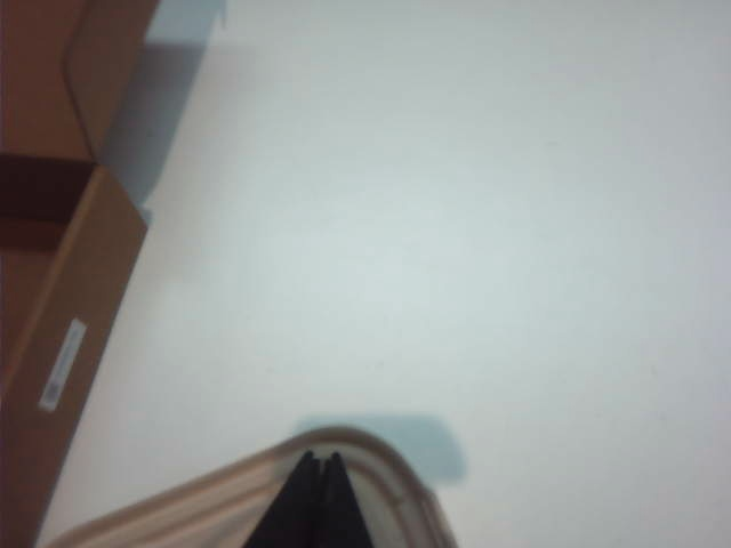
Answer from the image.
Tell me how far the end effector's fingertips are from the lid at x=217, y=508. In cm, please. 17.9 centimetres.
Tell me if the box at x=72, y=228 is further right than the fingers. Nope.
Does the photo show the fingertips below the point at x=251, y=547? Nope.
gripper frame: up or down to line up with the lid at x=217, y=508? Down.
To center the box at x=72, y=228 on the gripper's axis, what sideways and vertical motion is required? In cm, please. Left 14.0 centimetres and down 3.3 centimetres.
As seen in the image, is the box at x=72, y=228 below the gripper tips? Nope.
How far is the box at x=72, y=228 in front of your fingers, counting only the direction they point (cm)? 16.2 centimetres.
